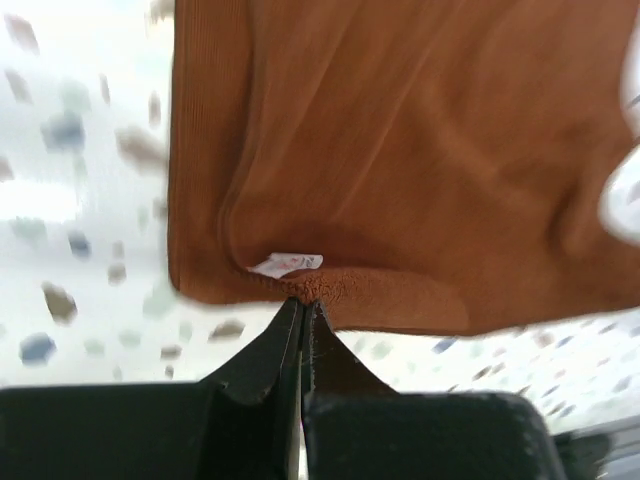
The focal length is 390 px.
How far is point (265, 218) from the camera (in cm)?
20.2
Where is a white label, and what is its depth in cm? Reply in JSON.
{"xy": [281, 264], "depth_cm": 21.2}
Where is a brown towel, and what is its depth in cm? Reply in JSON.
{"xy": [430, 145], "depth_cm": 22.3}
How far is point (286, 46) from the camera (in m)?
0.17
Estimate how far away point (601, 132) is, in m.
0.27
